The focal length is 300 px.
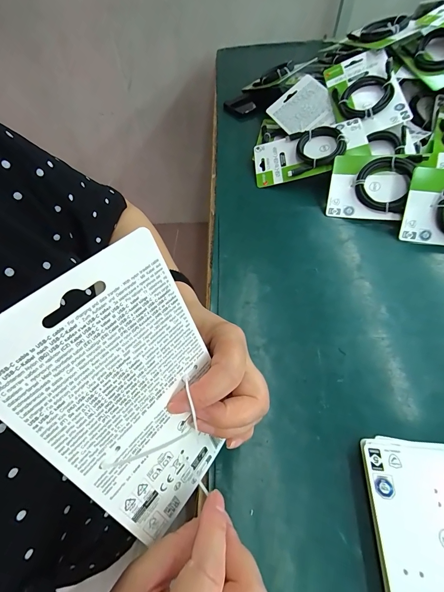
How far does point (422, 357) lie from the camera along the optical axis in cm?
33.7

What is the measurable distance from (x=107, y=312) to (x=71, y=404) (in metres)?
0.046

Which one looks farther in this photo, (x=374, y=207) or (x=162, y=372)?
(x=374, y=207)

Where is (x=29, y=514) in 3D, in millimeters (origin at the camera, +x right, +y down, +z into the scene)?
(-124, 140, 183)

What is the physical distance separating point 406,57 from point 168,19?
2.637 feet

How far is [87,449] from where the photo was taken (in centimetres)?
14.5

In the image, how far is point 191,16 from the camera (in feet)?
2.949

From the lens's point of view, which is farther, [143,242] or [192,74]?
[192,74]

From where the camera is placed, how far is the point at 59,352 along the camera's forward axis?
0.418 feet

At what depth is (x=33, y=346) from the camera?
119mm

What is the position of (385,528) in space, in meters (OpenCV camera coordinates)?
(0.128, 0.184, 0.245)

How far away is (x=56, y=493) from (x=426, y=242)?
512 mm

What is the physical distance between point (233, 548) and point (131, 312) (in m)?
0.151

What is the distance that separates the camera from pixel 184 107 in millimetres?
1162

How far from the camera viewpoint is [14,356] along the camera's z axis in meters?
0.115

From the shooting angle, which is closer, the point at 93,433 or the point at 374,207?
the point at 93,433

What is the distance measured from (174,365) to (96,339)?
0.055 metres

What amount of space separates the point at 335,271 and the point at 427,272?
116mm

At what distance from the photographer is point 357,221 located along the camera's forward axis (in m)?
0.466

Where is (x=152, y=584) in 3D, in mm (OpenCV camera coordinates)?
(-39, 160, 164)

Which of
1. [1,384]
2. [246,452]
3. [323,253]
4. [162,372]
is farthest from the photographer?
[323,253]

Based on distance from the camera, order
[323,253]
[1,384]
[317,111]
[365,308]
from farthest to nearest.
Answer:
[317,111] > [323,253] > [365,308] > [1,384]

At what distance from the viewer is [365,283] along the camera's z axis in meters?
0.391
